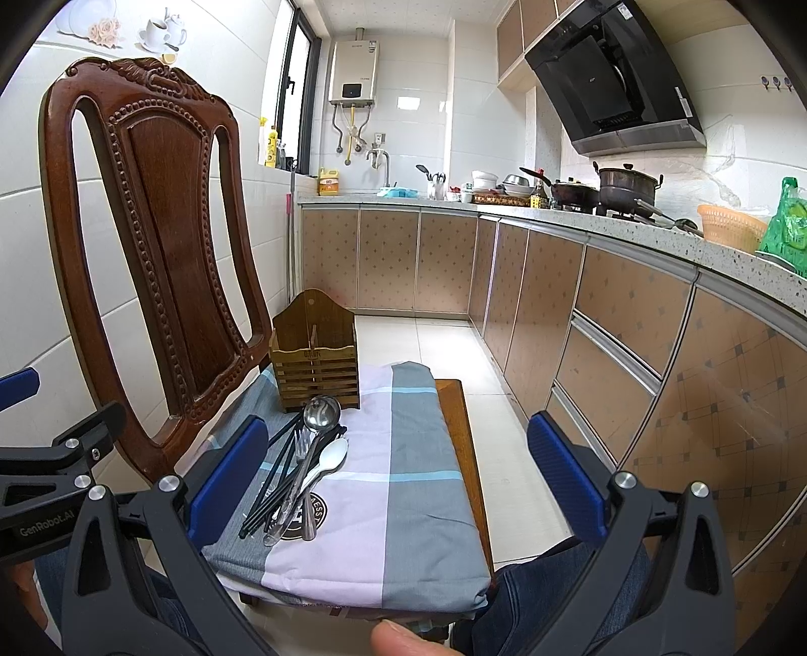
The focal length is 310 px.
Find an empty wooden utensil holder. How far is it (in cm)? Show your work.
Pixel: (315, 364)
Opposite edges: (309, 289), (316, 395)
Span in pixels = sqrt((316 - 309)^2 + (395 - 289)^2) = 106 px
True span: about 17.9 cm
Distance = focal length * true span / span in pixels = 310 * 17.9 / 106 = 52.3 cm
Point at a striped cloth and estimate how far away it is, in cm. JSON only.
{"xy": [394, 469], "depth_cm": 40.1}
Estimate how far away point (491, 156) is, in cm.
186.9
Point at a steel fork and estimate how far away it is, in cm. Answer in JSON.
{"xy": [302, 444], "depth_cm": 44.3}
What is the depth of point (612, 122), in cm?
95.0
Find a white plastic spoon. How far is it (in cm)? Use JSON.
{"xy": [331, 458], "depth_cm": 40.9}
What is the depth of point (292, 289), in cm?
169.5
